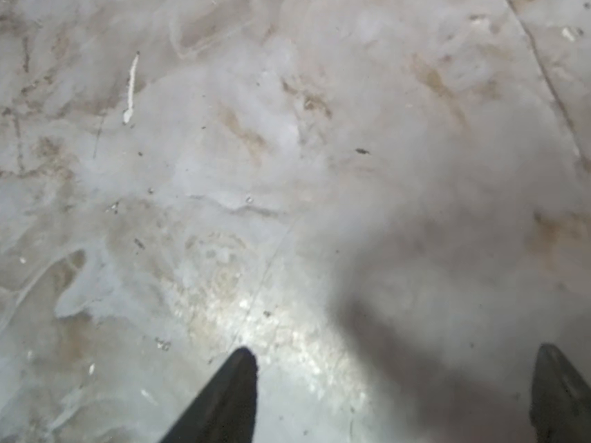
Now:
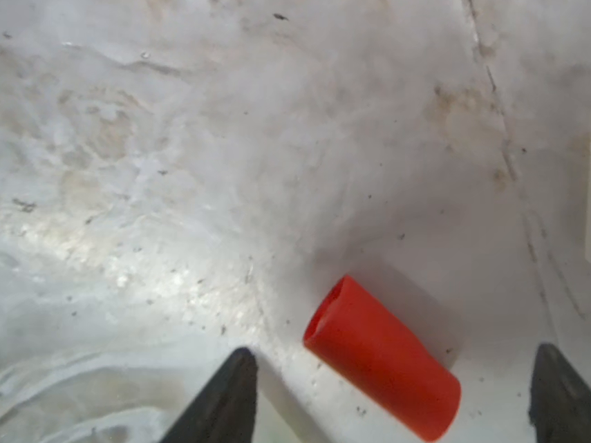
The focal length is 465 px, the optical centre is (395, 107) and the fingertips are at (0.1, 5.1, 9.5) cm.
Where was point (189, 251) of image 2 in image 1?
[294, 399]
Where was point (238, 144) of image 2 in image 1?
[331, 285]
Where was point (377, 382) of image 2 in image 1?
out of view
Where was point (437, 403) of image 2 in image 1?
out of view
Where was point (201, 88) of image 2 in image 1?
[296, 228]
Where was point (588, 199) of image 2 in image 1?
out of view
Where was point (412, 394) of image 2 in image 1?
out of view
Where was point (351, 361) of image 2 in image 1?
out of view
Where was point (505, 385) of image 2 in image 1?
out of view
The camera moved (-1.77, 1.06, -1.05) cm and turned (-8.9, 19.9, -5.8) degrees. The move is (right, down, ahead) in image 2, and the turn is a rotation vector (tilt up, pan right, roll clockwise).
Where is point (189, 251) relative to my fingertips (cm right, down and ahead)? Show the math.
In image 1: (294, 399)
Lens distortion: small
Corrected for the turn = (294, 399) rotated by (8.9, -19.9, 5.8) degrees = (91, 322)
Shift in x = 91 - 189 = -98 px
Pixels from centre = 91 - 395 = -304 px
Depth = (focal length * move right - pixels from centre * move ahead) / shift = (465 * (-1.77) - (-304) * (-1.05)) / (-98) = (-823.05 - 319.2) / (-98) = -1142.25 / (-98) = 11.7 cm
Right of the camera ≈ -5.1 cm
Down from the camera ≈ 3.3 cm
From the fingertips = (right, down, depth) - fingertips = (-5.1, 3.3, 11.7) - (0.1, 5.1, 9.5) = (-5.2, -1.8, 2.2) cm
Would the fingertips close on that exact spot? no
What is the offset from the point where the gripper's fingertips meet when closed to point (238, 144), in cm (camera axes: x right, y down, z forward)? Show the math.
In image 1: (331, 285)
Lens distortion: small
Corrected for the turn = (331, 285) rotated by (8.9, -19.9, 5.8) degrees = (142, 206)
Shift in x = 142 - 238 = -96 px
Pixels from centre = 142 - 395 = -253 px
Depth = (focal length * move right - pixels from centre * move ahead) / shift = (465 * (-1.77) - (-253) * (-1.05)) / (-96) = (-823.05 - 265.65) / (-96) = -1088.7 / (-96) = 11.3 cm
Right of the camera = (x - centre x) * depth / focal length = (238 - 395) * 11.3 / 465 = -3.8 cm
Down from the camera = (y - centre y) * depth / focal length = (144 - 107) * 11.3 / 465 = 0.9 cm
From the fingertips = (right, down, depth) - fingertips = (-3.8, 0.9, 11.3) - (0.1, 5.1, 9.5) = (-3.9, -4.2, 1.8) cm
Would the fingertips close on that exact spot? no
